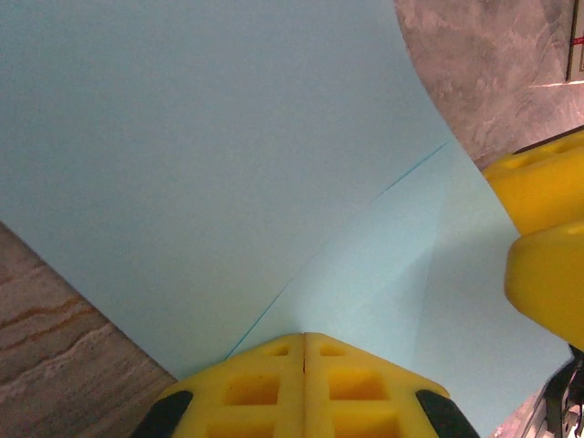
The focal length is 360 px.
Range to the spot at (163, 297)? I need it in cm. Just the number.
6.9
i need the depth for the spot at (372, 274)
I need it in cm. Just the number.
10.6
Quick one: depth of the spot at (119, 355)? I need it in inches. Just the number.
2.6
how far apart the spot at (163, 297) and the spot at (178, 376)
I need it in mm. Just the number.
18
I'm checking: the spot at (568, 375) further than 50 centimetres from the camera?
nope
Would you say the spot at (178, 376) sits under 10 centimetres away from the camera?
yep
